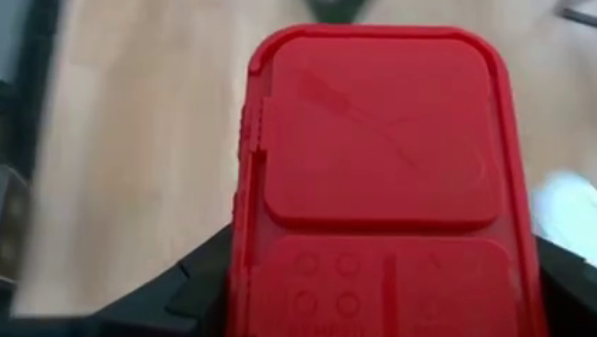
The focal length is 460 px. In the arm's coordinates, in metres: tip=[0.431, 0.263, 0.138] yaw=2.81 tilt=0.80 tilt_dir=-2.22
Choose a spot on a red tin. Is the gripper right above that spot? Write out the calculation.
Red tin: pixel (382, 209)
Where the gripper would land: (369, 225)
Offset right in the picture ≈ -0.013 m (measured in the arm's xy plane; from this camera angle, the point appears right of the landing spot)
Offset up in the picture ≈ -0.006 m (measured in the arm's xy plane; from this camera angle, the point appears above the landing spot)
Picture right, in the arm's axes = (cos(yaw), sin(yaw)) = (cos(2.81), sin(2.81)) = (-0.946, 0.326)
Picture up, in the arm's axes = (-sin(yaw), cos(yaw)) = (-0.326, -0.946)
Move = offset right · picture right + offset up · picture up = -0.013 · (-0.946, 0.326) + (-0.006) · (-0.326, -0.946) = (0.014, 0.001) m
Goal = tip + move = (0.431, 0.263) + (0.014, 0.001) = (0.445, 0.264) m
Length of the move = √(0.014² + 0.001²) = 0.014 m
Lined up (within 0.02 m)? 0.014 < 0.02, so yes
